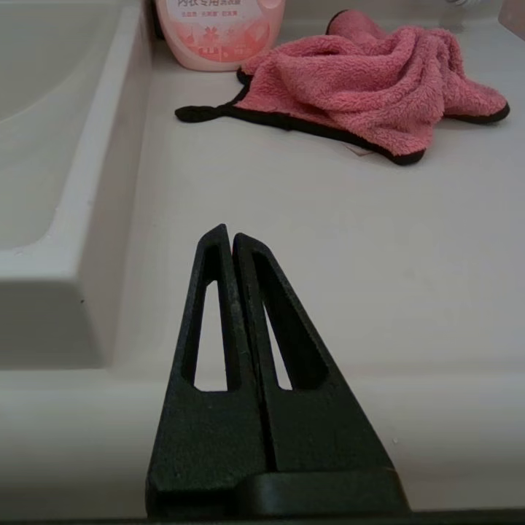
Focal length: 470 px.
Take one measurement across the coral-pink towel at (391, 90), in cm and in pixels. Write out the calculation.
Actual size ≈ 19.8 cm
Endpoints: (246, 62), (508, 114)
Size in the image = √((508 - 246)² + (114 - 62)²) = 267 px
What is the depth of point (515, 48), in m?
0.434
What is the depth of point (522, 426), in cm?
17.9
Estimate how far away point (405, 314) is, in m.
0.219
